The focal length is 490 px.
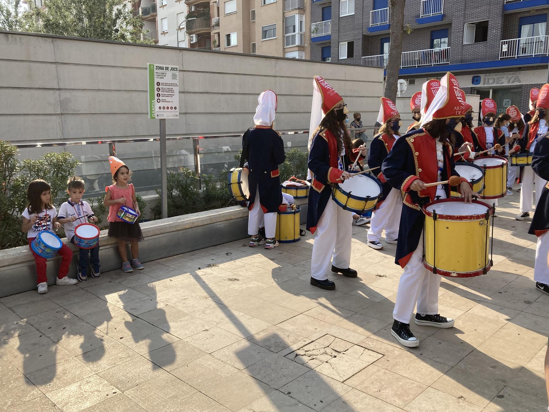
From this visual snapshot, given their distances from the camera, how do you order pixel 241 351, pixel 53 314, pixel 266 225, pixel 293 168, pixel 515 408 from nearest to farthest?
pixel 515 408
pixel 241 351
pixel 53 314
pixel 266 225
pixel 293 168

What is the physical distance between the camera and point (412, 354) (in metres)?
4.13

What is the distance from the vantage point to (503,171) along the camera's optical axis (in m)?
7.62

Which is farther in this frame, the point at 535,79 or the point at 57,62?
the point at 535,79

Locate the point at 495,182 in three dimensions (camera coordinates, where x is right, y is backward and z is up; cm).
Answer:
(341, -759, 36)

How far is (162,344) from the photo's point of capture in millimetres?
4338

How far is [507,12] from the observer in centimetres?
3083

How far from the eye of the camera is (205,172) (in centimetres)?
874

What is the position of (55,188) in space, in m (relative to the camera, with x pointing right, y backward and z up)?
(-2.83, -6.38, 0.22)

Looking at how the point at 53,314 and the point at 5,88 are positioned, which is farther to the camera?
the point at 5,88

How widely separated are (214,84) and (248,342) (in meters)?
12.2

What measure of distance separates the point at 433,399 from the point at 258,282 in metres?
2.86

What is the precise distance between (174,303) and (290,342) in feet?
5.01

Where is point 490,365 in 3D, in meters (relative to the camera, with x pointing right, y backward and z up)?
(1.73, -3.93, -1.28)

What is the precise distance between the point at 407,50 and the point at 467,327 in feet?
114

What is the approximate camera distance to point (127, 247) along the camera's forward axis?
649cm

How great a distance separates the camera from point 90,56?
12.7m

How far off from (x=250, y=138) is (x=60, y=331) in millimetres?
3815

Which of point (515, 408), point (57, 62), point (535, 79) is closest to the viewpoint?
point (515, 408)

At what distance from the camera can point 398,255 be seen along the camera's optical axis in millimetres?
4296

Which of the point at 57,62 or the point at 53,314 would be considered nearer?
the point at 53,314

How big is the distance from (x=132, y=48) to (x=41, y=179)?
8.20 metres

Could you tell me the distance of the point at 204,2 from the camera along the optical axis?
49466mm
